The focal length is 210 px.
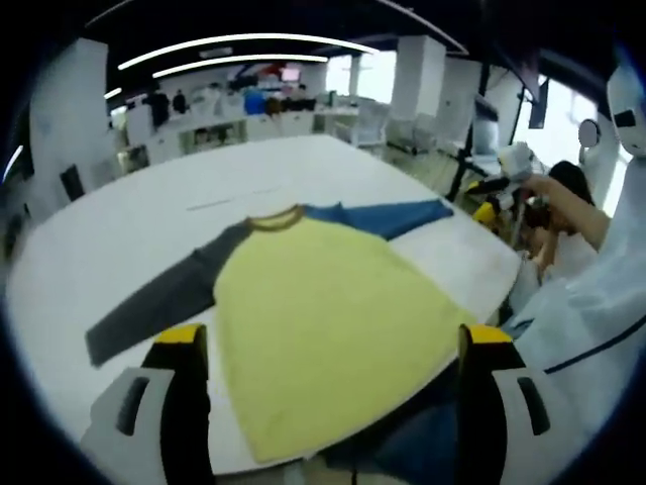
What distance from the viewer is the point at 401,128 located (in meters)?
3.07

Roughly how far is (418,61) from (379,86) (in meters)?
1.92

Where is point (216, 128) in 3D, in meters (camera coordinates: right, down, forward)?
(-2.410, -2.253, 3.607)

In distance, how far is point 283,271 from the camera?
13.90 inches

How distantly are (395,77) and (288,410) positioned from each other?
195.48 inches

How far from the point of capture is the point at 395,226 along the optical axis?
18.85 inches

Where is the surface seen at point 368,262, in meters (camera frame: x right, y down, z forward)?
(0.068, 0.047, 0.386)

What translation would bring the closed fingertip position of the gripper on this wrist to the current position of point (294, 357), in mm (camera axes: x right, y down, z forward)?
(-45, 103, 115)

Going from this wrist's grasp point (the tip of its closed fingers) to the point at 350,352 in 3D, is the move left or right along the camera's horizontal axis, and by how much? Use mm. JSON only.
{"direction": "right", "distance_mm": 28}

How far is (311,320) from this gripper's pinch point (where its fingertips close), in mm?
177

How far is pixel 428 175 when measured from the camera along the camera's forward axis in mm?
3015

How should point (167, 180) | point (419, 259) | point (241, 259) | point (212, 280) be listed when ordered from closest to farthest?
point (212, 280) < point (241, 259) < point (419, 259) < point (167, 180)

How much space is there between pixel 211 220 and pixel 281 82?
511.0 cm

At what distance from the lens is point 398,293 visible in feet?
1.09

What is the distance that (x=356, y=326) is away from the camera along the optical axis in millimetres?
283

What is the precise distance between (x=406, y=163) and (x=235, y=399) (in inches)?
147.09

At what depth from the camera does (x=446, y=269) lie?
38.2 cm

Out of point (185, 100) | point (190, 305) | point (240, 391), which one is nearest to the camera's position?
point (240, 391)

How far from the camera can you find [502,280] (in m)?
0.36

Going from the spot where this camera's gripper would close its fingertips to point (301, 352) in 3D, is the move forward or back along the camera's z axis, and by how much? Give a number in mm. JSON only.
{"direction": "forward", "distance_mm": 122}

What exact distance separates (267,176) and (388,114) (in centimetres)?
220.7

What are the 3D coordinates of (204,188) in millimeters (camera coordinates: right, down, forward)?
(-402, -152, 580)

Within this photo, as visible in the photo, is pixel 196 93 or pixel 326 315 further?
pixel 196 93

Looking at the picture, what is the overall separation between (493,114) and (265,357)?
1.04 meters

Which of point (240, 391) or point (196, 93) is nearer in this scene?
point (240, 391)

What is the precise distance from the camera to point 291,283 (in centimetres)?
33.5

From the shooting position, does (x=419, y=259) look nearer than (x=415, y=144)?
Yes
